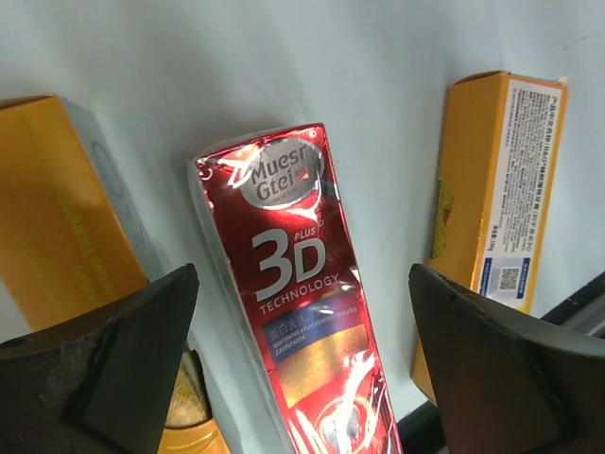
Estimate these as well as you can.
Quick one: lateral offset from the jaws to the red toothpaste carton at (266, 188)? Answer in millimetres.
left 14mm

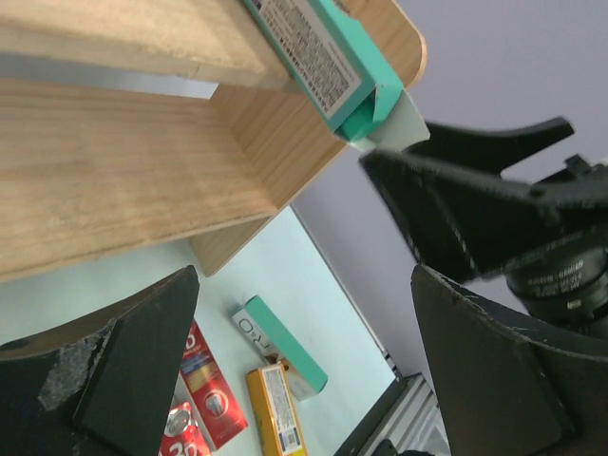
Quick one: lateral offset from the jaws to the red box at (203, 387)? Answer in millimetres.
left 137mm

